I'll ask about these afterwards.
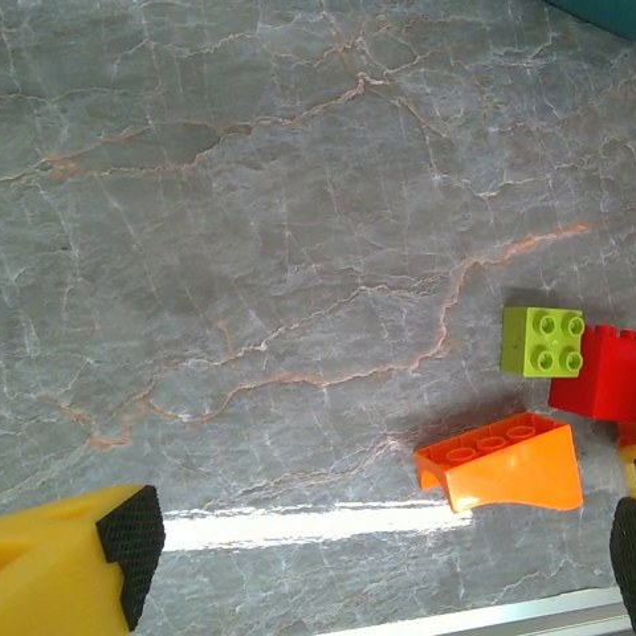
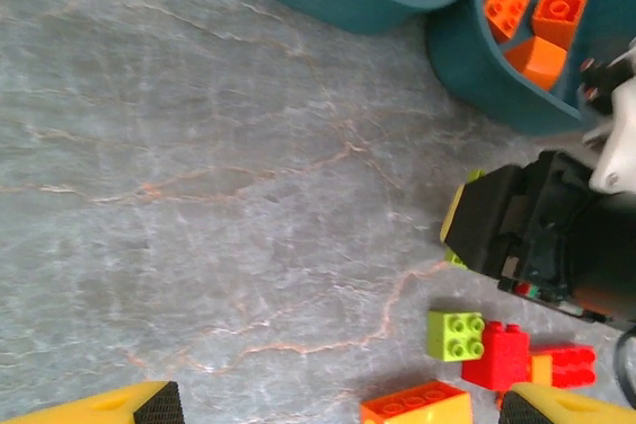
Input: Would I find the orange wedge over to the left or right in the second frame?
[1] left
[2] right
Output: [2]
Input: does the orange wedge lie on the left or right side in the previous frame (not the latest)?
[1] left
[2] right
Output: [2]
